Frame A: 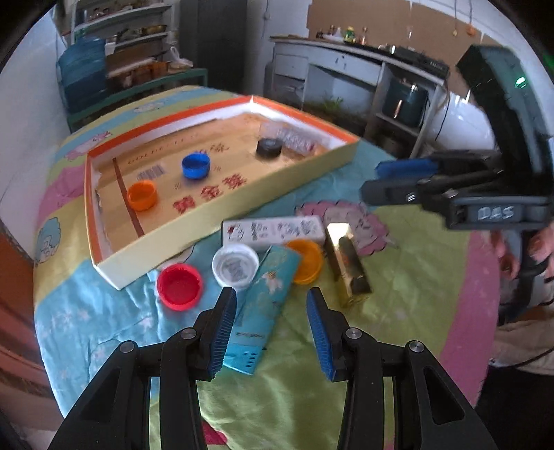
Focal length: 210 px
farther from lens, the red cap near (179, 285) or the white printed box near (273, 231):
the white printed box
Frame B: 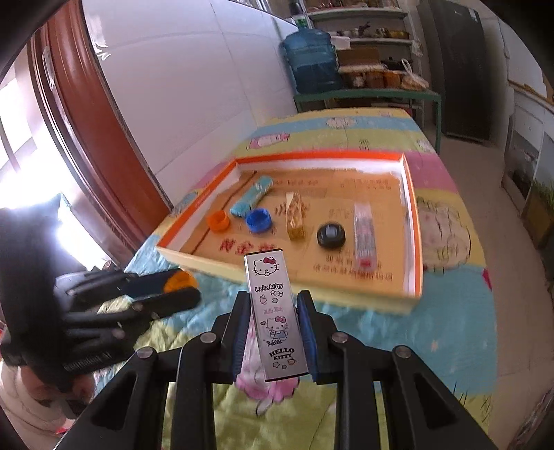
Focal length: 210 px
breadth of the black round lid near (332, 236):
2.9cm
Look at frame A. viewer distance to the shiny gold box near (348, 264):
13.6cm
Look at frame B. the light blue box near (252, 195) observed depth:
29.2cm
